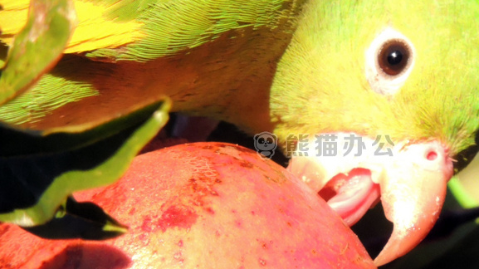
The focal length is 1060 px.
Query: Guess how far the dark green leaf @ <80, 223> is from the lens.
(a) 5in
(b) 7in
(c) 14in
(d) 9in
Result: a
